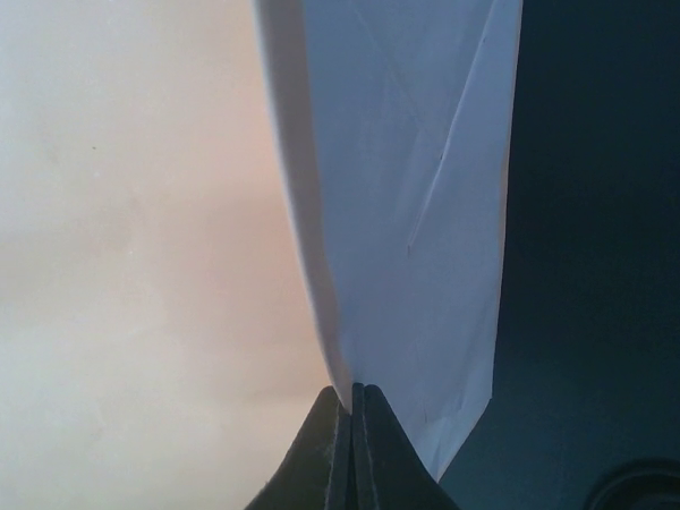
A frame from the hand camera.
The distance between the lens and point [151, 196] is 12.9 cm.
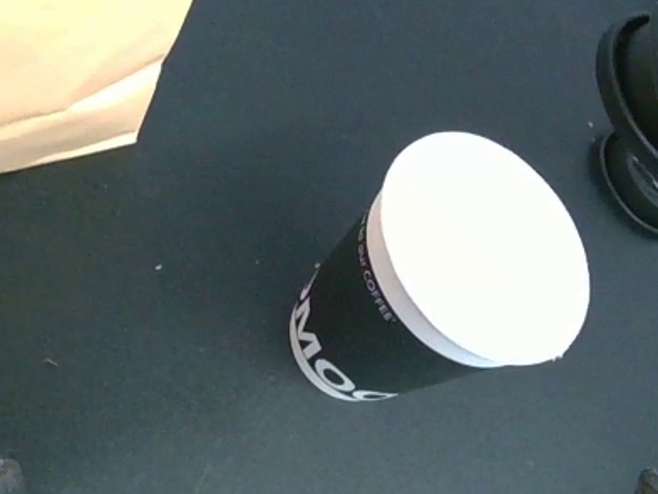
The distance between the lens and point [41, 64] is 20.6 cm.
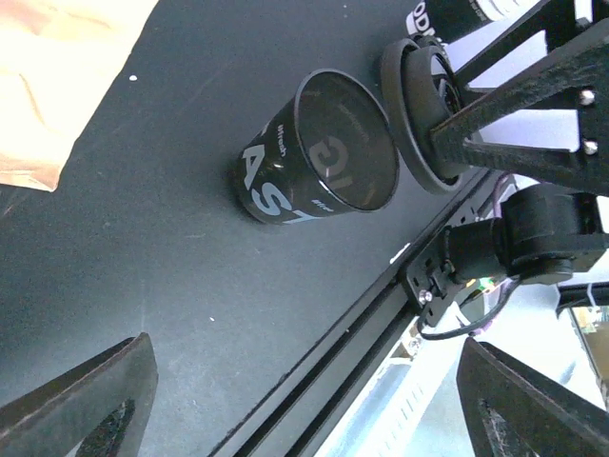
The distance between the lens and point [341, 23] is 40.7 cm.
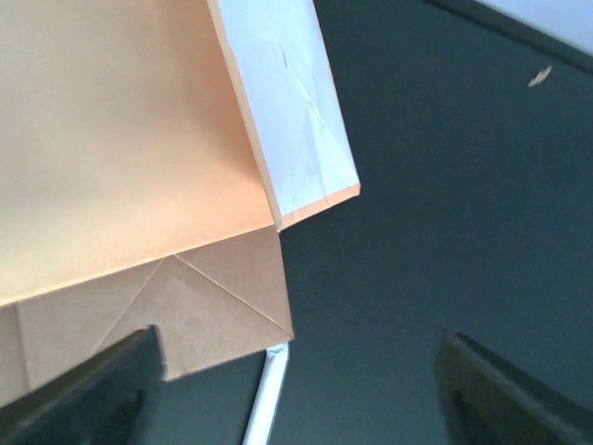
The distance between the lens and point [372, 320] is 23.3 cm.
